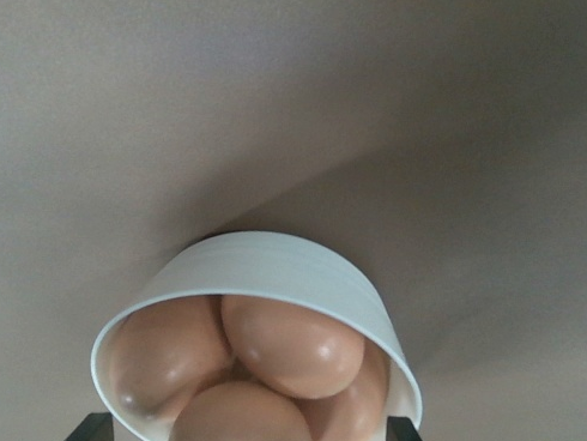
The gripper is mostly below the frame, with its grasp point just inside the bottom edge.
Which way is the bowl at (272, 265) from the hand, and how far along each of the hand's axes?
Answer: About 0.007 m to the right, 0.060 m up and 0.014 m back.
